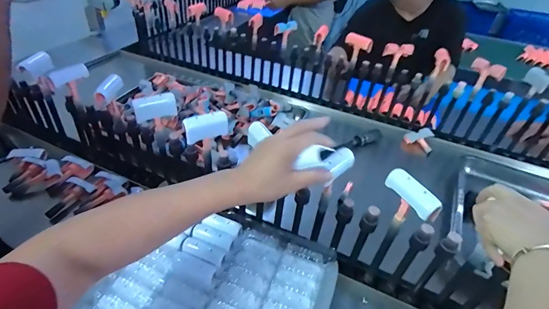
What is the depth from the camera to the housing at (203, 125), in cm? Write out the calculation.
Opposite edges: (185, 132), (228, 119)
True size across the line of sight ≈ 7.8 cm
Size in the image = √((228 - 185)² + (132 - 119)²) = 45 px
Focal length ≈ 310 px
Distance from the camera = focal length × true size / size in the image = 310 × 7.8 / 45 = 53.7 cm
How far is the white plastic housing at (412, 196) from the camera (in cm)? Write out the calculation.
Opposite edges: (390, 171), (437, 216)
True size across the line of sight ≈ 8.9 cm
Size in the image = √((437 - 390)² + (216 - 171)²) = 65 px
Distance from the camera = focal length × true size / size in the image = 310 × 8.9 / 65 = 42.4 cm
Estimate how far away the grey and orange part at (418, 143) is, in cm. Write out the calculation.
Opposite edges: (403, 136), (434, 136)
True size across the line of sight ≈ 9.4 cm
Size in the image = 434 - 403 = 31 px
Distance from the camera = focal length × true size / size in the image = 310 × 9.4 / 31 = 94.0 cm
